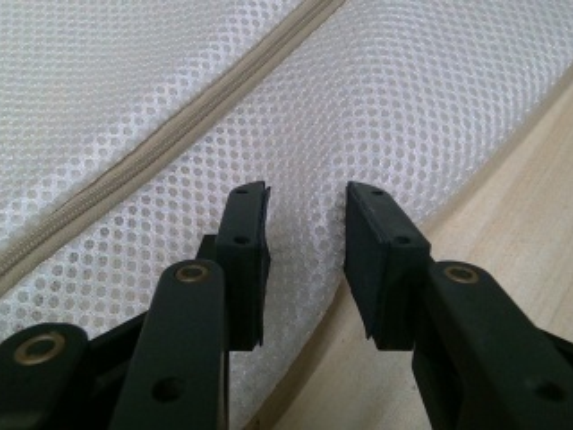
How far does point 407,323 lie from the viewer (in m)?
0.079

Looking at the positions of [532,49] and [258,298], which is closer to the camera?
[258,298]

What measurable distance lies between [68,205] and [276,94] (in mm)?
72

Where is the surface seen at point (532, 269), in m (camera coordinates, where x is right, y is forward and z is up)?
(0.074, 0.118, -0.017)

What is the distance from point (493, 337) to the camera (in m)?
0.058

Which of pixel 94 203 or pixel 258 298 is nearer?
pixel 258 298

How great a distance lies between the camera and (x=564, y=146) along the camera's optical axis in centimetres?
13.6

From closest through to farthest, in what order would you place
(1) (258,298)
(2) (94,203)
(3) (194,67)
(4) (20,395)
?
(4) (20,395)
(1) (258,298)
(2) (94,203)
(3) (194,67)

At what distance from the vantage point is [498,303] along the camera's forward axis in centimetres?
6.5

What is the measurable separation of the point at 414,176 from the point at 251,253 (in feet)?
0.180

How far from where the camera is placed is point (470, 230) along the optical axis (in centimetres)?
12.2

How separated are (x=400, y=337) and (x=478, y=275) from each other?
20mm

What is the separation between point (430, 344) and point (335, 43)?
0.333ft

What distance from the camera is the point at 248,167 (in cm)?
11.4

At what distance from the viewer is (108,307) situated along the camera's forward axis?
0.304ft

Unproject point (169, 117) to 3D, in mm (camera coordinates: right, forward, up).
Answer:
(-36, 119, 30)

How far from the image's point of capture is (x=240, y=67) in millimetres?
127

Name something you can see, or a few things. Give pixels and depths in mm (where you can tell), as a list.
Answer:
- zipper [124, 169]: 108 mm
- mesh bag [124, 115]
